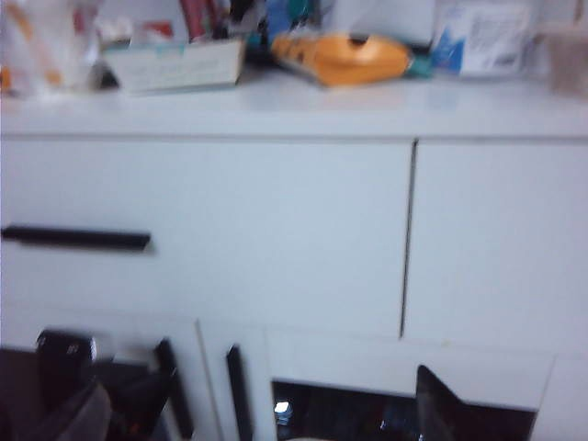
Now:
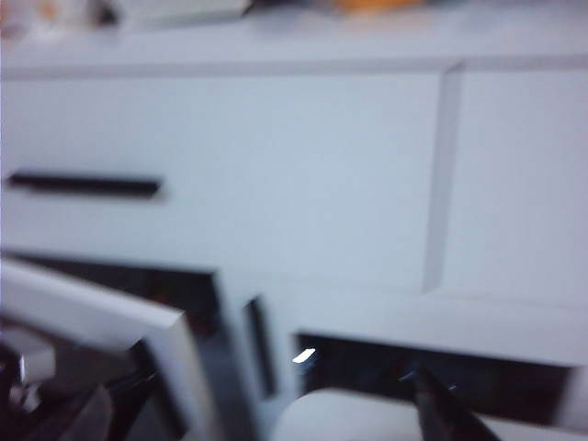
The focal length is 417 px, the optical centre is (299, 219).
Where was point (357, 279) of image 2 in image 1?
[335, 329]
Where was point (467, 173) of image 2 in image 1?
[433, 232]
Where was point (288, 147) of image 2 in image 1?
[273, 205]
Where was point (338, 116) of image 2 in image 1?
[318, 179]
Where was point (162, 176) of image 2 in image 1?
[149, 232]
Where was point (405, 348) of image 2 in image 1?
[381, 398]
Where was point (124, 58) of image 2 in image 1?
[125, 122]
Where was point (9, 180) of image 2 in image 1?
[2, 230]
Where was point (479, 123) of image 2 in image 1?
[441, 189]
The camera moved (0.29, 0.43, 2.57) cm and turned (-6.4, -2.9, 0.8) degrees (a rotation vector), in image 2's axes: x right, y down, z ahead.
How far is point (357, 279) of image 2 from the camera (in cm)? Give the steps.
Same point in image 1: (335, 329)
Lens distortion: small
Corrected for the turn = (335, 329) rotated by (6.4, 2.9, -0.8) degrees = (357, 280)
Shift in y = 280 - 279 = 1 px, too small to triangulate
Depth ≈ 36.5 cm
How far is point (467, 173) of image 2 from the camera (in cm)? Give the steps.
Same point in image 1: (433, 232)
Lens distortion: small
Corrected for the turn = (433, 232) rotated by (6.4, 2.9, -0.8) degrees = (457, 183)
Shift in x = 457 - 467 = -10 px
Pixels from centre = 457 - 299 = 158 px
Depth = (focal length · move right - pixels from centre · move ahead) / shift = (417 · 0.29 - 158 · 2.57) / (-10) = (120.93 - 406.06) / (-10) = -285.13 / (-10) = 28.5 cm
